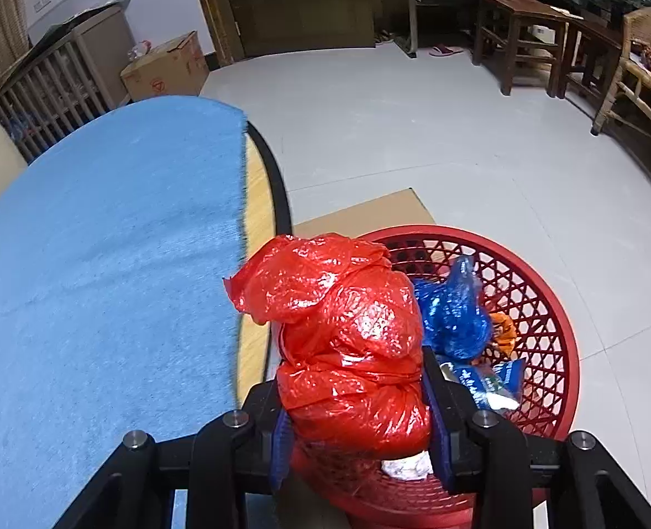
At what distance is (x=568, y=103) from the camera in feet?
4.302

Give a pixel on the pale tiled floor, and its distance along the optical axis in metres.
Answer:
(439,143), 1.215 metres

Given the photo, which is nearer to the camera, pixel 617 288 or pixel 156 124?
pixel 156 124

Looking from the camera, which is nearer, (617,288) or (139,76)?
(617,288)

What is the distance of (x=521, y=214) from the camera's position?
96.1 centimetres

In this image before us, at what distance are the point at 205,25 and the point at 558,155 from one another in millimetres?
2340

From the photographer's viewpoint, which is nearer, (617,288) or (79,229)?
(79,229)

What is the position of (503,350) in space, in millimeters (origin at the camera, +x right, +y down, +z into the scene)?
(161, 78, 271)

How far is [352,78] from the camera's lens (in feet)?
5.406

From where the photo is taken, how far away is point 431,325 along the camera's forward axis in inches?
10.57

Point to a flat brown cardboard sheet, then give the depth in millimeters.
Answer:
[361, 220], 470 millimeters

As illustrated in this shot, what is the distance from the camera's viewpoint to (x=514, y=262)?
25.6 cm

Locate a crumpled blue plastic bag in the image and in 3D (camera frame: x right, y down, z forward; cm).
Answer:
(452, 312), at (9.5, 3.6, 24.1)

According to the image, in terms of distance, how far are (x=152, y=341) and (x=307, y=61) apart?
2183 millimetres

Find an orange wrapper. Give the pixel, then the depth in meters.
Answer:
[502, 331], 0.274 meters

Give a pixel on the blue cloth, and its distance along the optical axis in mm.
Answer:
[79,265], 283 mm

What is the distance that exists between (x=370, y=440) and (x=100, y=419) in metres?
0.215

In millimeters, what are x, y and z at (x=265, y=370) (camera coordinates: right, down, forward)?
(-36, 62, 192)

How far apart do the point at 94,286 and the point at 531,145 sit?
4.819ft

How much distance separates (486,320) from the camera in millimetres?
247

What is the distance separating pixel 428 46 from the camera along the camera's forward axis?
71.25 inches

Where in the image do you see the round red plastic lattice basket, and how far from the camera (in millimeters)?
[544,314], 236 millimeters

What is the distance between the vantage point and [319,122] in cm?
142.6
